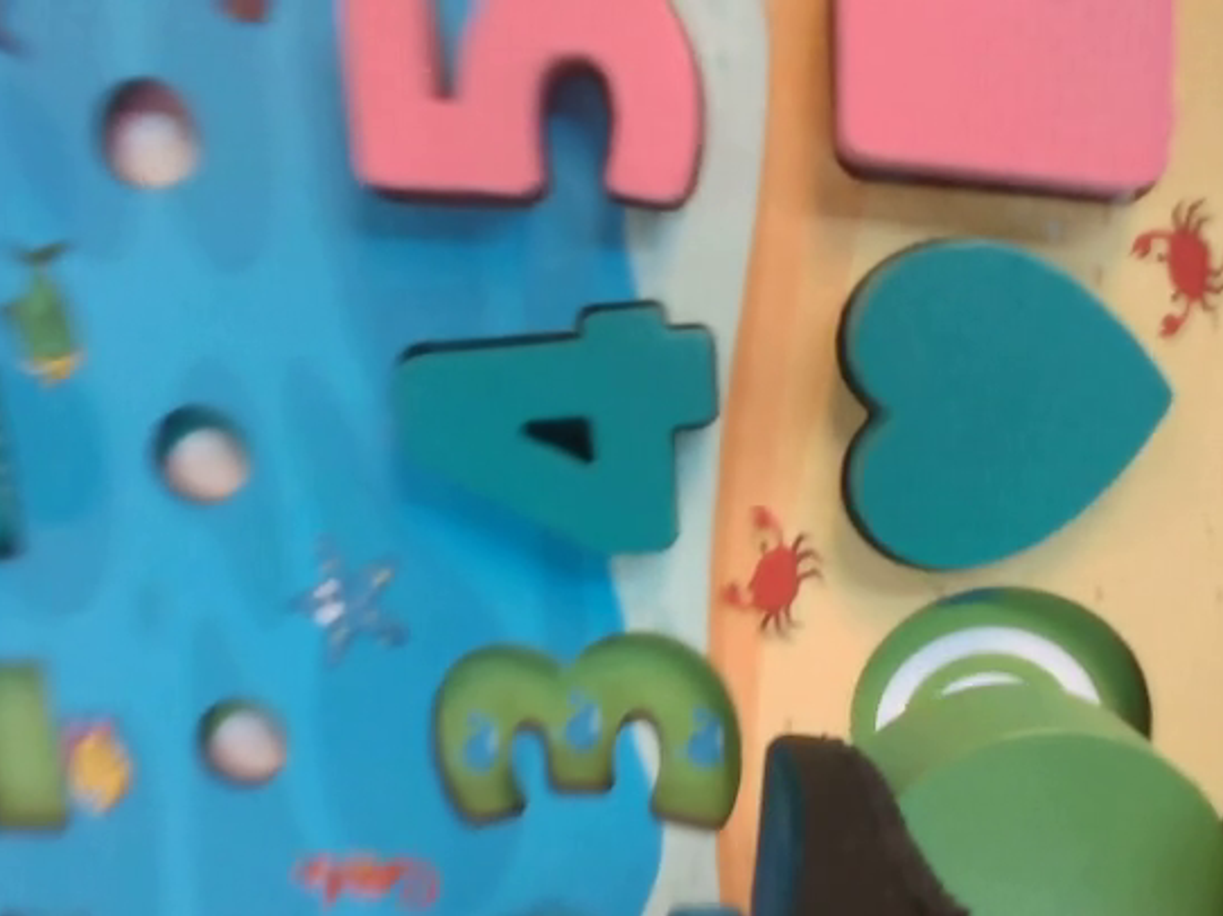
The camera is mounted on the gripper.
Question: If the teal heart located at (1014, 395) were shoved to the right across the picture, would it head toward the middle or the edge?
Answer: The edge

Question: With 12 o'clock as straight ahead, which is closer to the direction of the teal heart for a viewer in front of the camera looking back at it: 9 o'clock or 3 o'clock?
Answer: 9 o'clock

